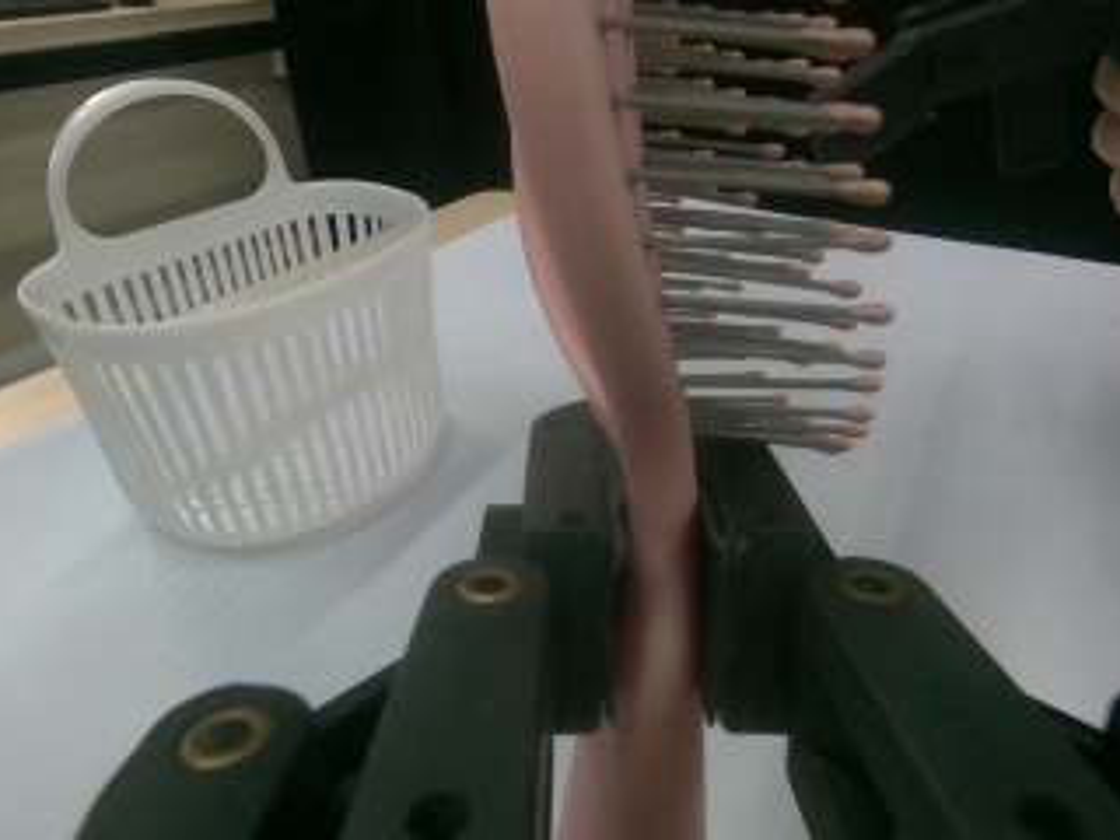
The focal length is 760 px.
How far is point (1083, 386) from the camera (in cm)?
35.0
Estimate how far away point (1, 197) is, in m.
1.234
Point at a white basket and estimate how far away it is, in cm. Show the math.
Pixel: (236, 323)
Edge pixels: (39, 325), (429, 295)
Size in the image = sqrt((429 - 39)^2 + (325 - 295)^2) = 391 px
Actual size: about 11.9 cm
Distance = focal length * actual size / size in the image = 760 * 11.9 / 391 = 23.1 cm
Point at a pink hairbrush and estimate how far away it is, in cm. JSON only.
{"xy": [642, 253], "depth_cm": 7.5}
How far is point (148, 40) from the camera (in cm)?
118.6
